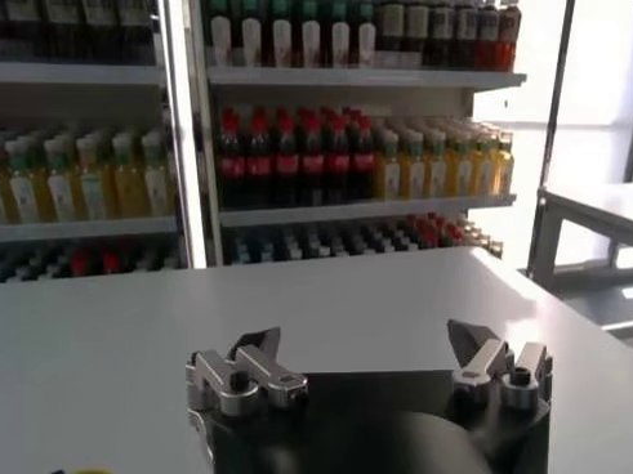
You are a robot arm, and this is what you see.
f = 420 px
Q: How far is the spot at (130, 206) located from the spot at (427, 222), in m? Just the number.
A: 0.893
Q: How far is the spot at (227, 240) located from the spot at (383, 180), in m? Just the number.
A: 0.531
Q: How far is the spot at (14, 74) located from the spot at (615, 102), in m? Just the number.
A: 2.400
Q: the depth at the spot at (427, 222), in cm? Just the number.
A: 140.2
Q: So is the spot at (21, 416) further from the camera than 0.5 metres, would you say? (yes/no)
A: No
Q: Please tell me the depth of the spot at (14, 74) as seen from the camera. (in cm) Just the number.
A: 98.5
